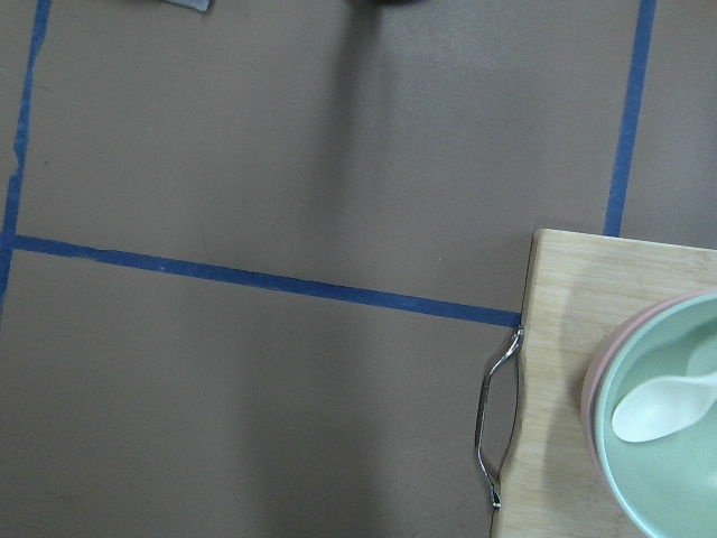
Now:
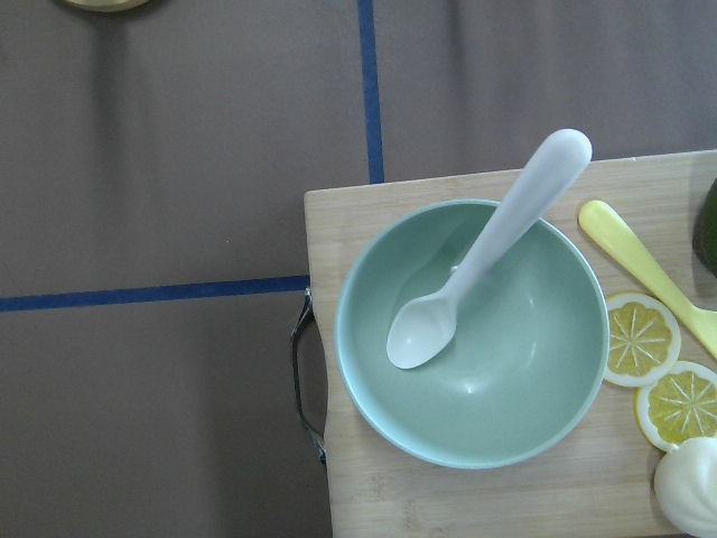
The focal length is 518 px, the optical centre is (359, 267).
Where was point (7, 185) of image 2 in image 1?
[220, 147]
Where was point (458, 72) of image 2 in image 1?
out of view
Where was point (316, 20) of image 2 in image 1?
[585, 52]
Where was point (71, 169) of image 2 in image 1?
[291, 147]
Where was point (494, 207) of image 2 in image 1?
out of view
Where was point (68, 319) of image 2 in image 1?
[255, 300]
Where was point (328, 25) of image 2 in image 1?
[597, 59]
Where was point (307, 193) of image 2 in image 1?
[543, 230]
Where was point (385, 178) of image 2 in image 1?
[622, 233]
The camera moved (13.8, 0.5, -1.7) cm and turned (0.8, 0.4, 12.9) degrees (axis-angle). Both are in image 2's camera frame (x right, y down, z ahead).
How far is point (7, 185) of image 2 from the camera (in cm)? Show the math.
In image 1: (220, 147)
Lens distortion: small
Without the rotation = (220, 147) rotated by (-0.8, -0.4, -12.9) degrees = (194, 189)
Parallax in x = 194 - 7 = 187 px
Pixels from centre = 194 - 359 = -165 px
Depth = (focal length * move right - pixels from centre * move ahead) / parallax = (518 * 13.8 - (-165) * (-1.7)) / 187 = (7148.4 - 280.5) / 187 = 6867.9 / 187 = 36.7 cm
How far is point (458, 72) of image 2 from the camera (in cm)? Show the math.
In image 1: out of view, so can't triangulate
Depth ≈ 34.5 cm
